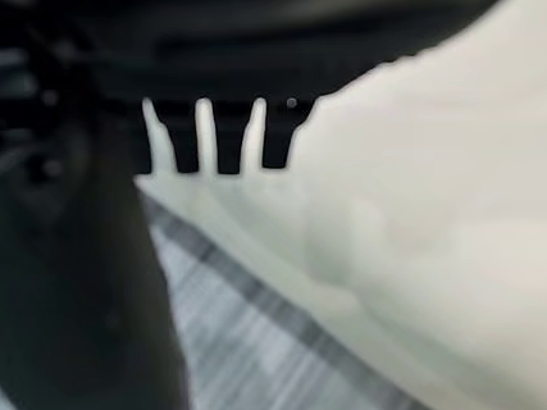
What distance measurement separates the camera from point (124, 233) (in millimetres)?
75

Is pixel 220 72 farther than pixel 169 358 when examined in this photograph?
No

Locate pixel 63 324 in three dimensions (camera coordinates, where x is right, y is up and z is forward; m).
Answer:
(-0.041, -0.024, 0.073)

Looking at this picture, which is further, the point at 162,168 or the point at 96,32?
the point at 162,168

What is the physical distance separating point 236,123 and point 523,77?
0.168m

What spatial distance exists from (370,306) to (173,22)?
0.218 metres

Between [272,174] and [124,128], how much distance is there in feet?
0.508

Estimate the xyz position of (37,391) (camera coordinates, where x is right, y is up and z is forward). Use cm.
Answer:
(-5.2, -4.1, 8.1)

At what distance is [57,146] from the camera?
0.195 ft

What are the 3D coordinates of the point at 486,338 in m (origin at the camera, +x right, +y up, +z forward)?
(0.101, -0.064, 0.203)

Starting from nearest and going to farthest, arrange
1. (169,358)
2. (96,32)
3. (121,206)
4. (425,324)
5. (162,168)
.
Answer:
(96,32) < (121,206) < (169,358) < (425,324) < (162,168)

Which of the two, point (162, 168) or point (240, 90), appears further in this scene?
point (162, 168)

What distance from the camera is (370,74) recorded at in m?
0.208

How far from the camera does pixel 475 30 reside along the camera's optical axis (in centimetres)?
20.8

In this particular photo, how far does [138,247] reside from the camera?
0.080 meters

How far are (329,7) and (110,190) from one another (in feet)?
0.158

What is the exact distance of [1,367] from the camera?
7.6cm

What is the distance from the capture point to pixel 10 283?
6.5cm

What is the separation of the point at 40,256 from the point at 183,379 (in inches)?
2.29

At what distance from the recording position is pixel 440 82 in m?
0.202

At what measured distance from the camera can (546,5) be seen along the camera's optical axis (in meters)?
0.212

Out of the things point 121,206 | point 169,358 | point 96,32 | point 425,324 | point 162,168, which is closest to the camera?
point 96,32
